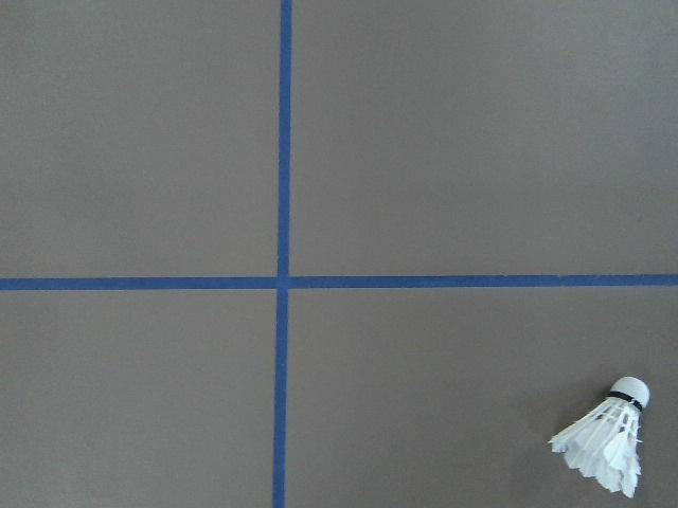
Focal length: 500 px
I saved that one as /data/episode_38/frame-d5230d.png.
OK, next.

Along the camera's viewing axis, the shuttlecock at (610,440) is 384 mm out.
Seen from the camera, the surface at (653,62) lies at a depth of 441 mm.
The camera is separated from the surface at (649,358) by 429 mm.
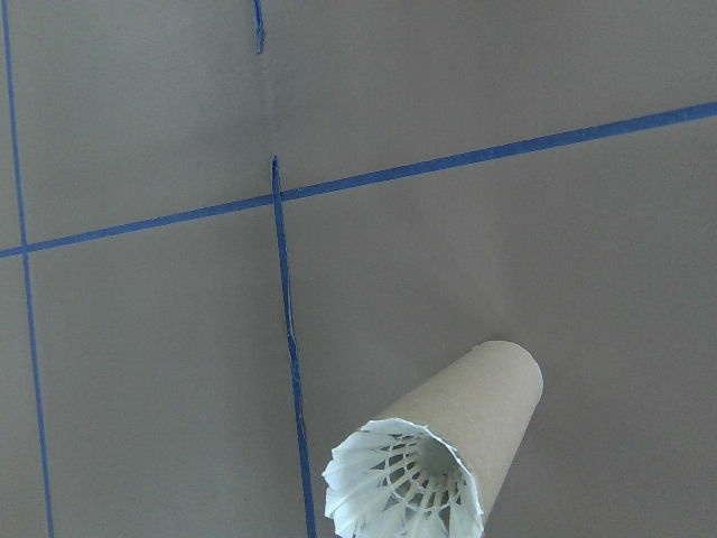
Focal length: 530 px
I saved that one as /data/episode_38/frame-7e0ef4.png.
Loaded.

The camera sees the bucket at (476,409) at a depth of 262 mm.
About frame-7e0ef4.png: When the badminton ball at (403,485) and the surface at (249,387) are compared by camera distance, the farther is the surface at (249,387).
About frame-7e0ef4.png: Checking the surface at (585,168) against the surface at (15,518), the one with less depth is the surface at (585,168).
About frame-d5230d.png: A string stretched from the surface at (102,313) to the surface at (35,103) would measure 191 mm.
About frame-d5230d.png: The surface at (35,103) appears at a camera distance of 428 mm.
